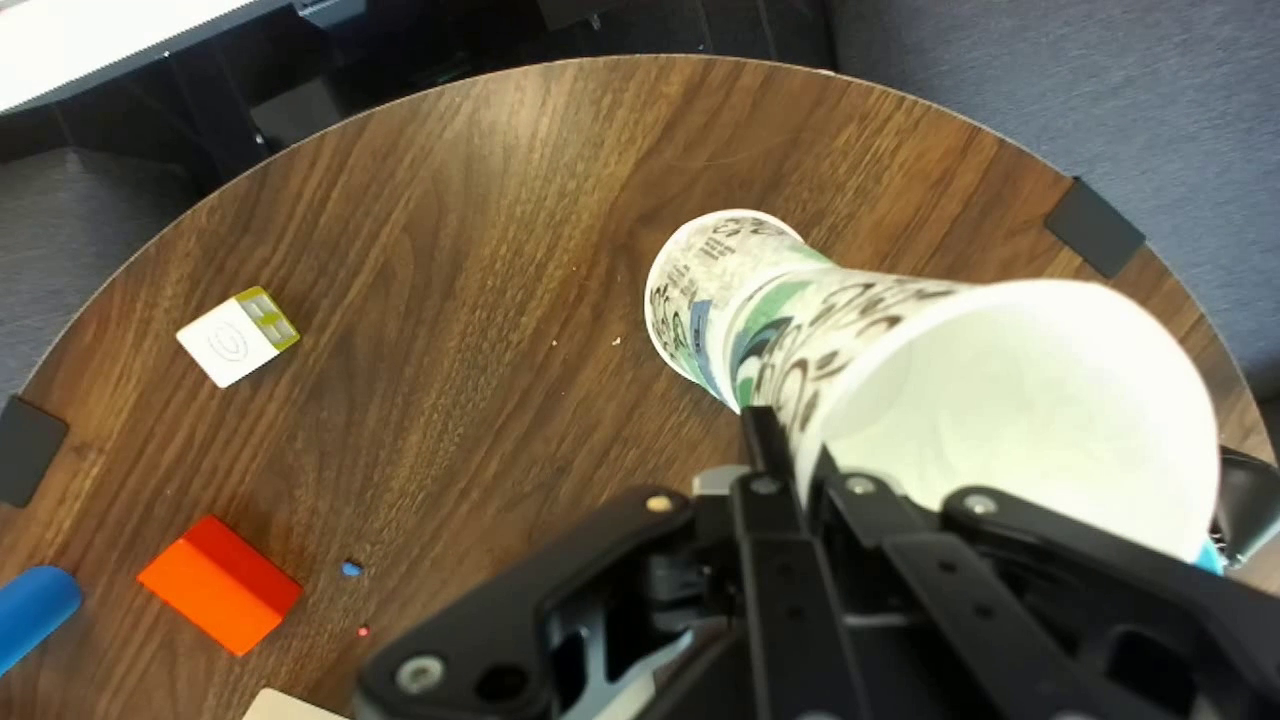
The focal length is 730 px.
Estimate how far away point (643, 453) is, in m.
0.374
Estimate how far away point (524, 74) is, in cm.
32.2
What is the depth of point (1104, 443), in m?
0.167
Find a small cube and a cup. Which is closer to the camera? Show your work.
Small cube: at (242, 333), depth ≈ 31.0 cm
Cup: at (1015, 386), depth ≈ 18.7 cm
Comparison: 18.7 < 31.0
Closer: cup
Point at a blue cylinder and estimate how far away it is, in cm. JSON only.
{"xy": [42, 596], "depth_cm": 34.2}
